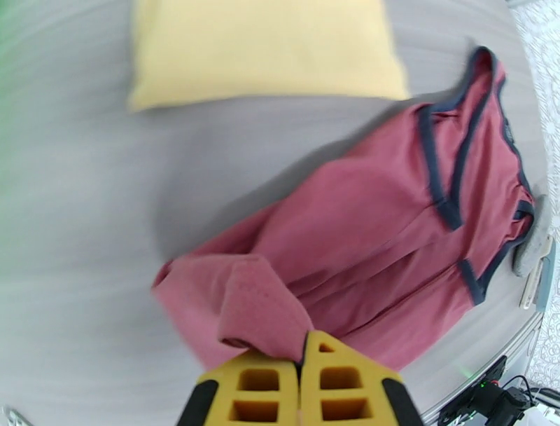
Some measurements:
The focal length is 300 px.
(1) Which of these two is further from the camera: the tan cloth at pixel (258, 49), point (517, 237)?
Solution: point (517, 237)
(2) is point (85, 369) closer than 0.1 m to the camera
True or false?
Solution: False
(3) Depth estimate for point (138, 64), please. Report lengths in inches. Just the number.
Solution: 7.5
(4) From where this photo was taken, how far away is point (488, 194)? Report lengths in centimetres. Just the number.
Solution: 32.1
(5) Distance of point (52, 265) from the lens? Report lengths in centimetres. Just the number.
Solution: 17.4
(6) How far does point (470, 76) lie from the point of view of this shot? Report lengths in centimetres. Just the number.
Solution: 31.0
